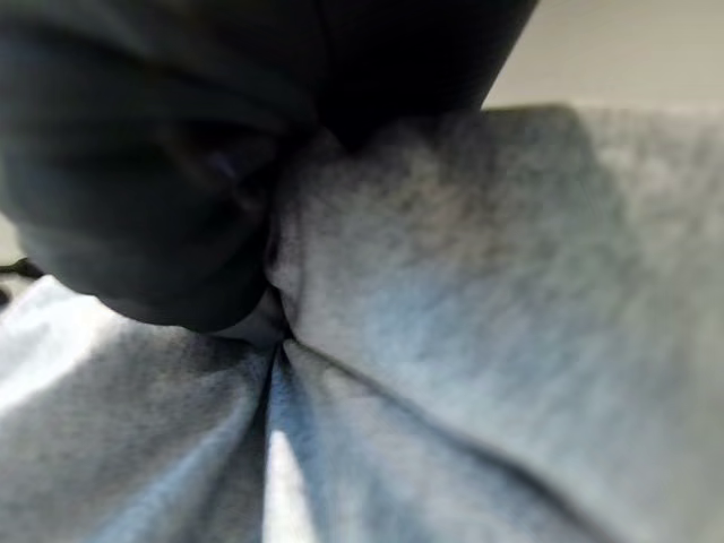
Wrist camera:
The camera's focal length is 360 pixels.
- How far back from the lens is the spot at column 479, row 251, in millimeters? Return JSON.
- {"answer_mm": 65}
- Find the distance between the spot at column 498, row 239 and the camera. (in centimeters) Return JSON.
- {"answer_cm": 6.5}
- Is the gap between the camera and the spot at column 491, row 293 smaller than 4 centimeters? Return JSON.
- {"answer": false}
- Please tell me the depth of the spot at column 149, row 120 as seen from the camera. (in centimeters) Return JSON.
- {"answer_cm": 4.8}
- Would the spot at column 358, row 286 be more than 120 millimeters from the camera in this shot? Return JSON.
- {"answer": false}
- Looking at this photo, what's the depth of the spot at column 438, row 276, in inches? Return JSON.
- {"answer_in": 2.6}
